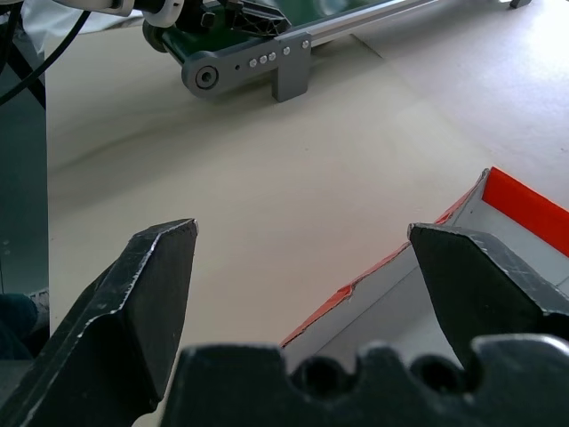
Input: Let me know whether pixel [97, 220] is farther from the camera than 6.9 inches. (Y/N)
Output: Y.
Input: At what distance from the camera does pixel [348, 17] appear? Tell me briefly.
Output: Looking through the camera, pixel [348, 17] is about 14 inches away.
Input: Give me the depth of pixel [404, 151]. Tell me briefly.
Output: The picture puts pixel [404, 151] at a depth of 13 inches.
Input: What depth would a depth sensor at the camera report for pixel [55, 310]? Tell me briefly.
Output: Pixel [55, 310] has a depth from the camera of 9 inches.
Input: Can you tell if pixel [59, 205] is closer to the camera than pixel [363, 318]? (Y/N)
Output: N.
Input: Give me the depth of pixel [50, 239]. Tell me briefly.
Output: Pixel [50, 239] sits 10 inches from the camera.
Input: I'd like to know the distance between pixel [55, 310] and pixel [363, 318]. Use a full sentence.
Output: Pixel [363, 318] lies at a distance from pixel [55, 310] of about 8 inches.
